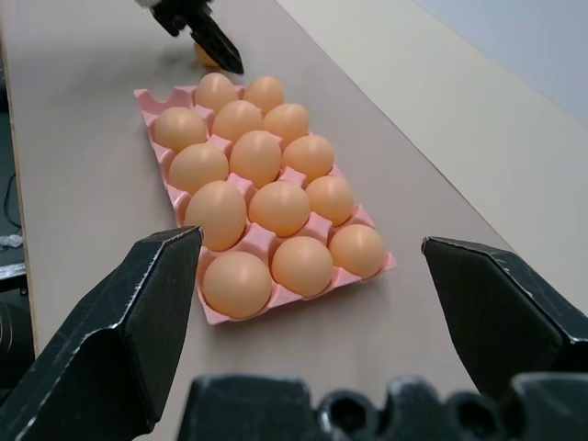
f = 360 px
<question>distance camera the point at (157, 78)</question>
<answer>385 mm</answer>
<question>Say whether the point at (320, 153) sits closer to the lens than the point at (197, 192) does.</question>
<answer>No</answer>
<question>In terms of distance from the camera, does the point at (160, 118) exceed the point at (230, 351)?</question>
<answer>Yes</answer>
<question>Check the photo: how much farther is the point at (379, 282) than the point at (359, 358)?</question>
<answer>47 mm</answer>
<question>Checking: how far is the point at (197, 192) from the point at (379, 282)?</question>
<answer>146 mm</answer>
